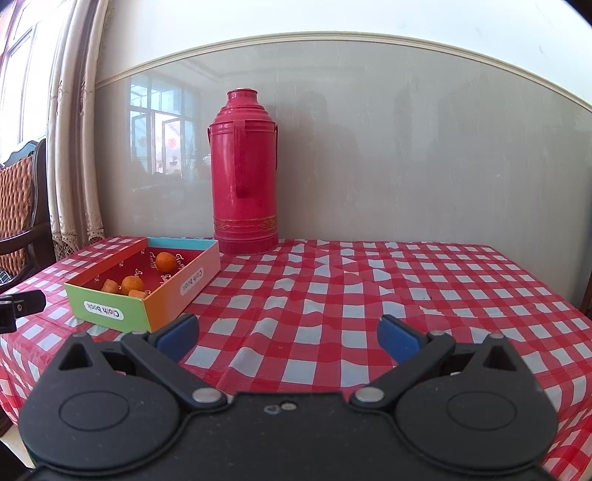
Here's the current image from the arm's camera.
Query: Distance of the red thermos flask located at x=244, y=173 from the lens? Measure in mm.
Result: Around 523 mm.
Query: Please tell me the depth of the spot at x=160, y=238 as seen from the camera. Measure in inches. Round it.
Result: Around 20 in.
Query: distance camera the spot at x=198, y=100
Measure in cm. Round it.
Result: Around 65 cm.
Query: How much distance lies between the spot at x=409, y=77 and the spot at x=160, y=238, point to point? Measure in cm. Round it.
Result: Around 70 cm.
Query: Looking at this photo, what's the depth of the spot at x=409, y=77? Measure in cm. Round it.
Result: Around 55 cm.
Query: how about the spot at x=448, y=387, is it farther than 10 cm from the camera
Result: No.
